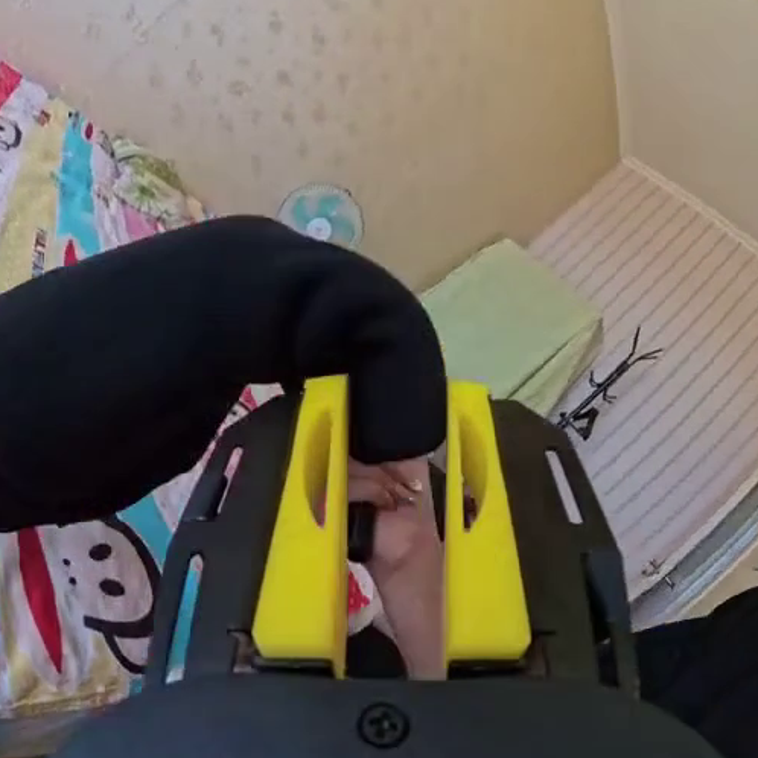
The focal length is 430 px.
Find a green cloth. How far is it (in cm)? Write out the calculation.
Location: (506, 323)
Opposite edges: (443, 279), (573, 382)
Size in the image = sqrt((573 - 443)**2 + (382 - 279)**2) = 166 px
Physical size ~ 113.4 cm
Depth = focal length * physical size / size in the image = 430 * 113.4 / 166 = 293.7 cm
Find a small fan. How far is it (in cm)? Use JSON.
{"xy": [318, 210], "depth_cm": 180.1}
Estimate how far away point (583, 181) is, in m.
3.09
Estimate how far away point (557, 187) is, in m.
2.98
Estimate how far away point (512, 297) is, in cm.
278.4
